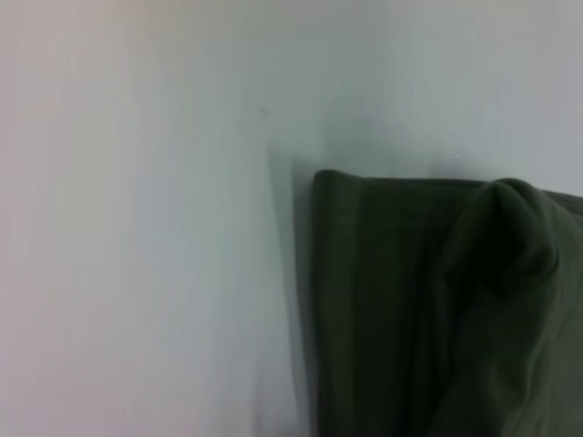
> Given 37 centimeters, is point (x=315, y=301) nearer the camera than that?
Yes.
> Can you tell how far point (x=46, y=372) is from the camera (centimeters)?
14.5 centimeters.
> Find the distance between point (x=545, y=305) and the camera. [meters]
0.211 meters.
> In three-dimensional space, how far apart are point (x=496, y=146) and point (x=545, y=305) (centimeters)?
10.4 centimeters.
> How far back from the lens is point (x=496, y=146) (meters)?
0.287 meters.
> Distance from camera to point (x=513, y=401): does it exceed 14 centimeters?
Yes.
